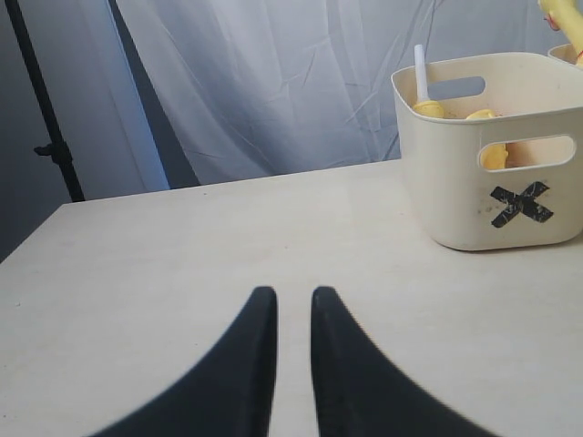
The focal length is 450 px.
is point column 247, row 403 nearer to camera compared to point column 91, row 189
yep
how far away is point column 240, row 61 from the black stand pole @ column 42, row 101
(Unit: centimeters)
34.6 cm
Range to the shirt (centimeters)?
not visible
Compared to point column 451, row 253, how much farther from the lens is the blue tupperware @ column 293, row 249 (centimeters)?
no blue tupperware in this image
